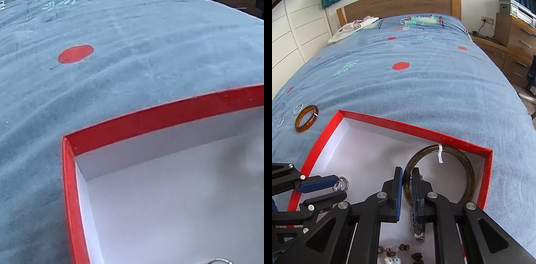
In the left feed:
How far away does point (x=190, y=255) sit from the point where this was shot? I need it in inches. Digits only. -> 5.0
At what distance from the camera does the red box @ (x=73, y=187) appear? I need it in inches. Digits only. -> 5.3
Distance of the red box @ (x=73, y=187) relative to point (x=126, y=128)? I need it in inches. Digits only. -> 1.8
What's the distance between point (x=41, y=1) and point (x=190, y=255)? I need it in inches. Digits only. -> 29.8
How far is point (x=126, y=128) from me, looking through this camera? I need it in inches. Digits only. -> 6.2
in the picture how much farther away point (x=34, y=12) is than point (x=74, y=223)
I need it in inches. Digits only. -> 18.5
At what distance from the camera does point (x=163, y=233) appear? I need it in inches. Digits only. -> 5.4
